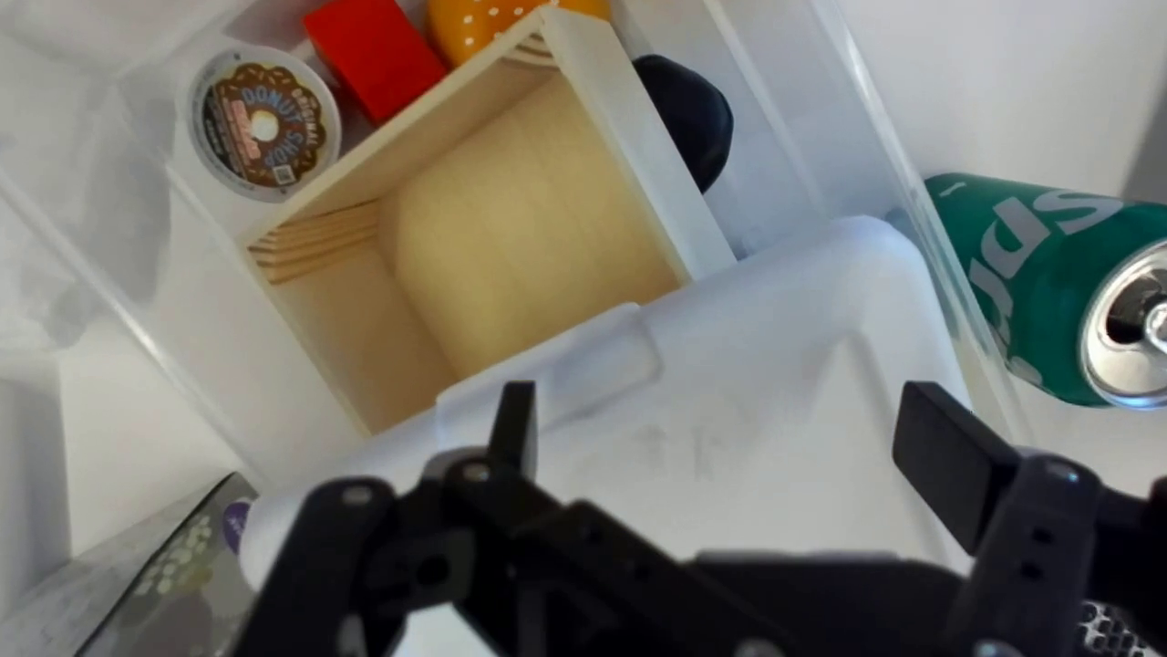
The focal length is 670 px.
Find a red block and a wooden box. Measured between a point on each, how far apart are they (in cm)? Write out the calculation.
Red block: pixel (375, 51), depth ≈ 22.4 cm
Wooden box: pixel (508, 215), depth ≈ 25.9 cm
Difference across the image ≈ 6.4 cm
Depth difference = 25.9 - 22.4 = 3.5 cm
Straight-line distance = √(difference across the image² + depth difference²) = √(6.4² + 3.5²) = 7.3 cm
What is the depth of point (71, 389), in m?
0.294
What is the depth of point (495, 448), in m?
0.126
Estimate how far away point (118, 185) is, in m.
0.243
